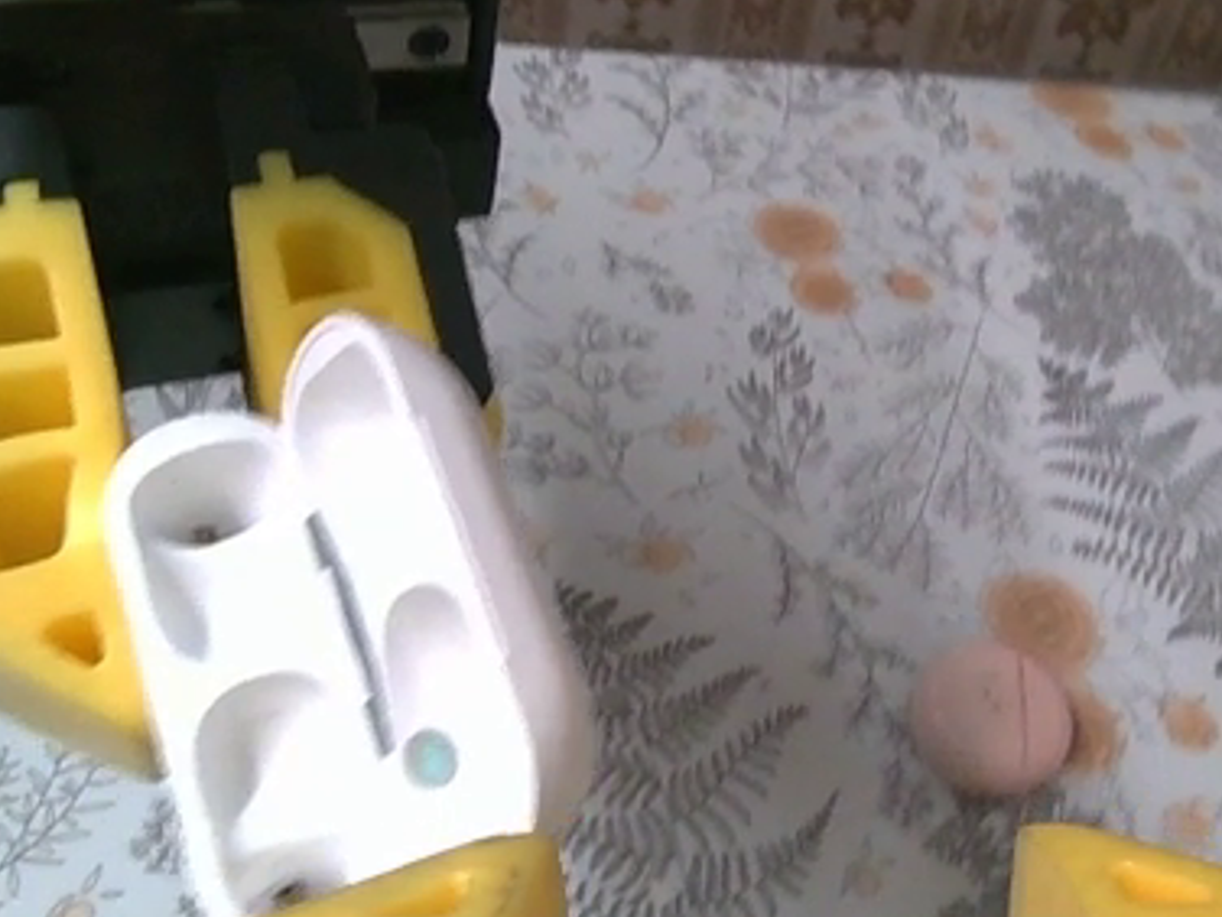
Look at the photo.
1. To turn away from the pinkish disc, should the wrist camera pan right or left?
left
2. In a left-to-right mirrored copy of this picture, which half holds the pinkish disc: left or right?
left
3. Looking at a transparency of this image from its reverse side, is the charging case at (x=359, y=668) to the right or left?
right
